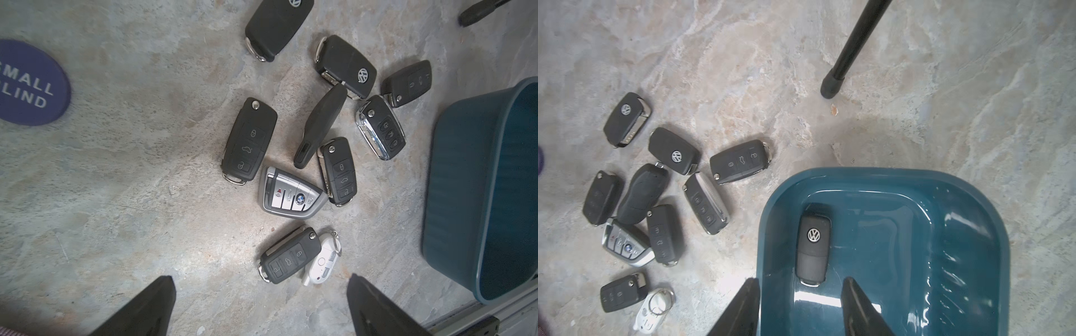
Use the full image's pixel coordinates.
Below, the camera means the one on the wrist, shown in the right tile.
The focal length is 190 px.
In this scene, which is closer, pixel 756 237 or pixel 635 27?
pixel 756 237

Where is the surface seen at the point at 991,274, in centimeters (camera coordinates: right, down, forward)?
(13.0, 6.1, 12.7)

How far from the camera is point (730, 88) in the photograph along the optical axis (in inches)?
9.03

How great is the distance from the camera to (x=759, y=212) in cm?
22.1

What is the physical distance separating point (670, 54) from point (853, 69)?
234 mm

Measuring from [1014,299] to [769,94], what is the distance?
0.311 metres

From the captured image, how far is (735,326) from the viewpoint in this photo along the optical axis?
2.52 inches

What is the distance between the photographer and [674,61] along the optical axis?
0.245 m

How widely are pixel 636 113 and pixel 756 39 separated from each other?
0.172 meters

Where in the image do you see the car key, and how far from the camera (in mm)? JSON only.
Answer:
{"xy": [813, 247], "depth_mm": 187}

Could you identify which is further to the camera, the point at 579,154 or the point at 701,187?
the point at 579,154

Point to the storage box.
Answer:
[886,174]

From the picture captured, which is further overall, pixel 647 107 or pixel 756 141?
pixel 647 107

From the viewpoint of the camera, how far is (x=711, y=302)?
0.233m

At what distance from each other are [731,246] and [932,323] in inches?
8.78

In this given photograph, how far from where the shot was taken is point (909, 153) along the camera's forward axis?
19.1 cm

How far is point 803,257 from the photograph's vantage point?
0.621 ft

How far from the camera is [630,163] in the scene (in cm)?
25.8

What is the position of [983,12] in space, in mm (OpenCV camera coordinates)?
(177, -147, 180)
